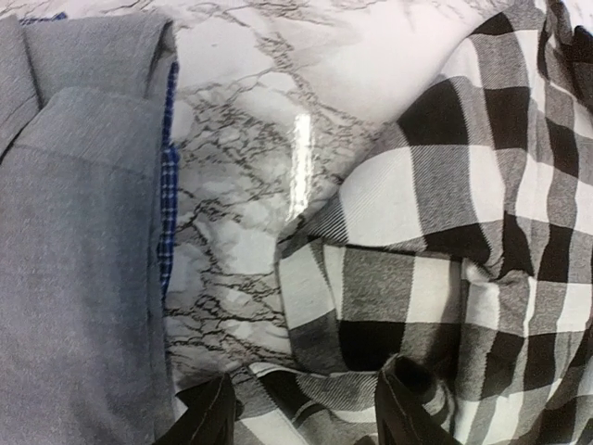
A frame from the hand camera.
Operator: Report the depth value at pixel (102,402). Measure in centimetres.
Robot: approximately 8.2 cm
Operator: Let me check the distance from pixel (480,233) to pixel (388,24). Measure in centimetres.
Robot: approximately 12.3 cm
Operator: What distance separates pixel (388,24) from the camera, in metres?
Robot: approximately 0.146 m
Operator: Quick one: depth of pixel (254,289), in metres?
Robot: approximately 0.141 m
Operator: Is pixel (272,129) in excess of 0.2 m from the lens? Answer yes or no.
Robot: no
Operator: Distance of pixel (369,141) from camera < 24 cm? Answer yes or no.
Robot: yes
